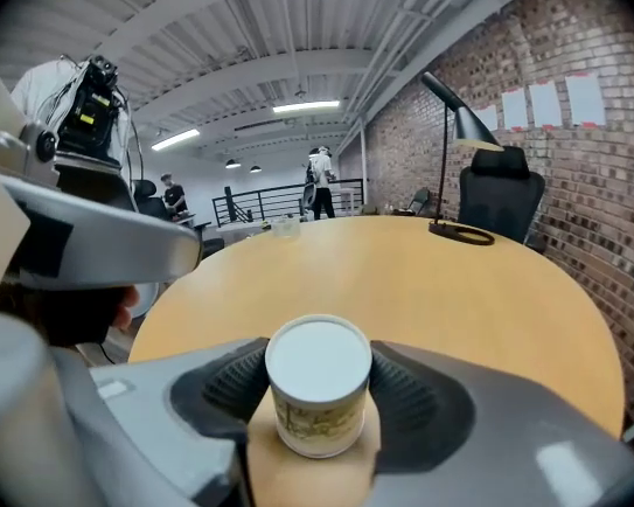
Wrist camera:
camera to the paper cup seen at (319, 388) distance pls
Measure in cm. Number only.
7
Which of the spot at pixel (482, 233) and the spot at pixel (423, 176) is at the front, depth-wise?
spot at pixel (482, 233)
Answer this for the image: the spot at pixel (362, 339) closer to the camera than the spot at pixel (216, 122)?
yes
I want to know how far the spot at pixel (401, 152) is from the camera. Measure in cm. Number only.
263
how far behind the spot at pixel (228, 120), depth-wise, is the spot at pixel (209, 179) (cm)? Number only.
151
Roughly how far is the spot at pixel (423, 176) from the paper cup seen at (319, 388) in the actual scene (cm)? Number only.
280
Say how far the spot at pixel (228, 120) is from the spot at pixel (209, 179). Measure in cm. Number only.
220
